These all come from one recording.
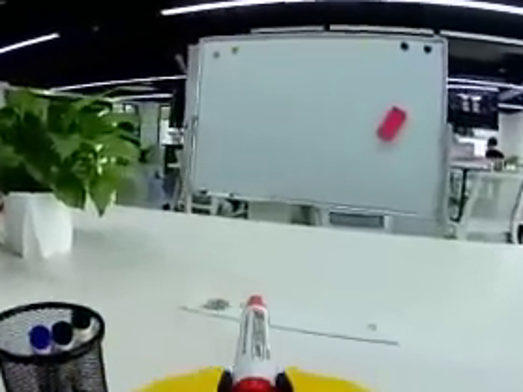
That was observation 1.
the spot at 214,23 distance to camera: 182.6 in
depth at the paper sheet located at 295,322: 19.6 in
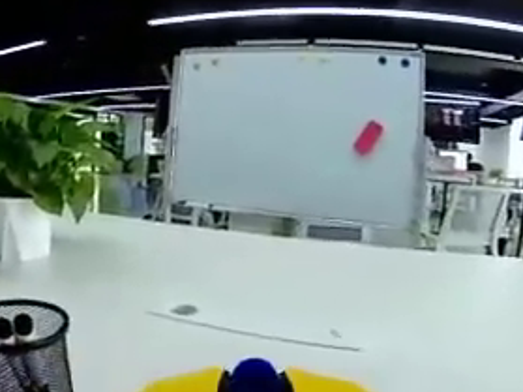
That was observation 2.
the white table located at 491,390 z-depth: 13.2 in
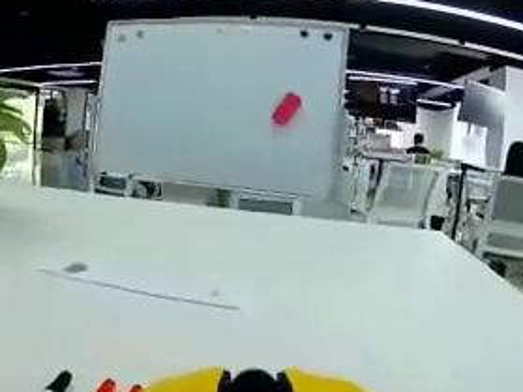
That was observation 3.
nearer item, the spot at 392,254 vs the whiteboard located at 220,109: The spot at 392,254
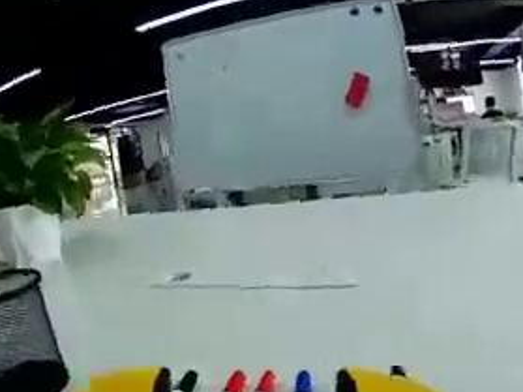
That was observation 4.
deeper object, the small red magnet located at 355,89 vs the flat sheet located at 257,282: The small red magnet
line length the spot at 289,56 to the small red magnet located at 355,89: 9.9 in
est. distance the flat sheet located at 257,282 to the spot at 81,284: 11.5 in
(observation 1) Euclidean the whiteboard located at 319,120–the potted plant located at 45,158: 36.3 in
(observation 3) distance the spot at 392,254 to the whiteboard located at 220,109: 31.6 in
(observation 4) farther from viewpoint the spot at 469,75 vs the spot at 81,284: The spot at 469,75
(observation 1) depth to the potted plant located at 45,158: 23.9 in
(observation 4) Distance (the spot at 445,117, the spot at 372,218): 112.7 in
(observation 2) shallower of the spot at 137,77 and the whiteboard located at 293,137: The whiteboard located at 293,137
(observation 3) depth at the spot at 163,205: 40.8 in
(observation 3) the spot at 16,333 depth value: 12.9 in
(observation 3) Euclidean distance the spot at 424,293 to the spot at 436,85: 226.6 in
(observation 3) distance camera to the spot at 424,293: 21.6 in
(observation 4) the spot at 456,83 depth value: 115.6 in
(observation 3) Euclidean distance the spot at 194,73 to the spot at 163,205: 20.9 in
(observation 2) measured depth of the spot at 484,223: 91.9 in
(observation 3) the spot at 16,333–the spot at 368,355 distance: 14.3 in
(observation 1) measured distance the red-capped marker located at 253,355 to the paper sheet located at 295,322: 15.6 in
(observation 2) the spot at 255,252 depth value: 35.8 in
